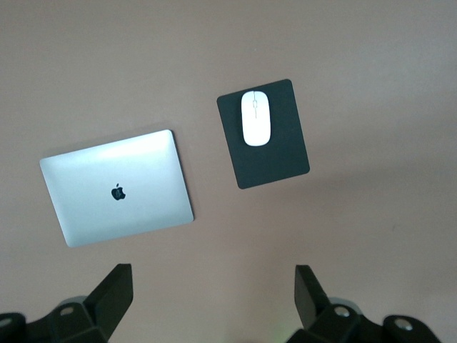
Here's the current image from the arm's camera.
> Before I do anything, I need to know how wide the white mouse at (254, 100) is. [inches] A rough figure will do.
~2 inches.
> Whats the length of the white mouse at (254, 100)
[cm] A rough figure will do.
~11 centimetres.
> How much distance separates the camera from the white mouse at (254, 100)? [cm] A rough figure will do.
~57 centimetres.
